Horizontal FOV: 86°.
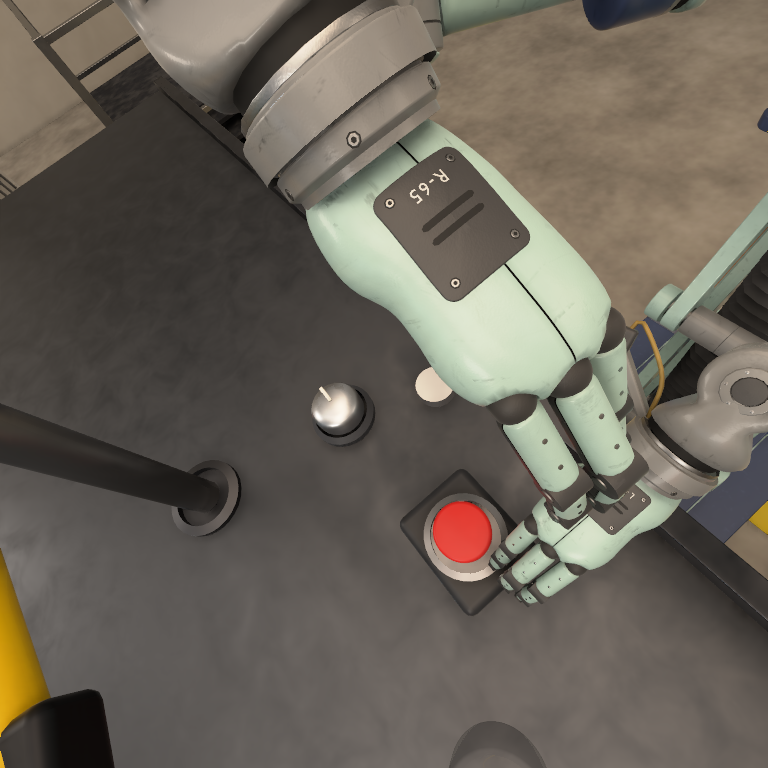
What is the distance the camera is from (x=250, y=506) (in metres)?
0.559

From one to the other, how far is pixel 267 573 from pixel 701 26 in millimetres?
2972

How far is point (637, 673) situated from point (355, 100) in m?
0.510

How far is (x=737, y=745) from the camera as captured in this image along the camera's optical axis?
0.353 meters

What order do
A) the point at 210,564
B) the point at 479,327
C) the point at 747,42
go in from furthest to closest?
the point at 747,42 > the point at 210,564 > the point at 479,327

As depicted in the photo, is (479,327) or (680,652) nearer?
(479,327)

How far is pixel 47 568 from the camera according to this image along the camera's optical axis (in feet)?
1.953

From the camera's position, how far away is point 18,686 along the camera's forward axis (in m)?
0.180

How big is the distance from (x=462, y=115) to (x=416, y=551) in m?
2.327

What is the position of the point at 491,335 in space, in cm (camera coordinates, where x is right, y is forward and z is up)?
(3.3, 12.5, 1.5)

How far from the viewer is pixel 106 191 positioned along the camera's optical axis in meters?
1.016

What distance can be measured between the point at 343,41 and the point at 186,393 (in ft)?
2.167

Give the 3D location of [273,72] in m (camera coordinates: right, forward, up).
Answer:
(-0.029, 0.107, 0.081)

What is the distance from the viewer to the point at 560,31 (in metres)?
2.247

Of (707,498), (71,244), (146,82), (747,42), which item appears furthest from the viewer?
(146,82)

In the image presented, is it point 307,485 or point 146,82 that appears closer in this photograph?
point 307,485

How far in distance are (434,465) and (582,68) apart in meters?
2.472

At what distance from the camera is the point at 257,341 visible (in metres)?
0.684

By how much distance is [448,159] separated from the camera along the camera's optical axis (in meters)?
0.126

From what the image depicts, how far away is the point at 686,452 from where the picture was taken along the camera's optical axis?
0.274m

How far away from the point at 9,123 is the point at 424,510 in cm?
465.7

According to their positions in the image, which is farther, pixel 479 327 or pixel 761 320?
pixel 761 320

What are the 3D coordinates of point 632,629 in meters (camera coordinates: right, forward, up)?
(0.243, 0.404, -0.240)
